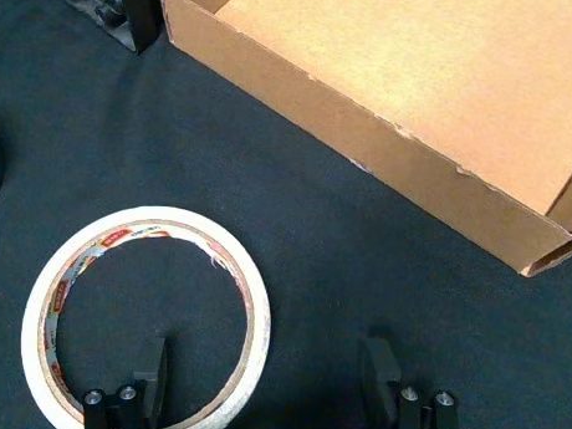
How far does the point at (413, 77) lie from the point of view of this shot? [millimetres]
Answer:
The camera is 240 millimetres from the point at (413, 77).
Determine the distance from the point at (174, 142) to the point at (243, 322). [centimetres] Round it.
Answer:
My estimate is 9 centimetres.
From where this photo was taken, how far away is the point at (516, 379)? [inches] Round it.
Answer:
Estimated at 7 inches.
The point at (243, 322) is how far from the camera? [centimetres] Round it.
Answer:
The depth is 18 centimetres.
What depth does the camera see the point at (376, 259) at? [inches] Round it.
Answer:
That's 8 inches.
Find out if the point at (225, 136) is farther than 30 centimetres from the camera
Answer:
nope
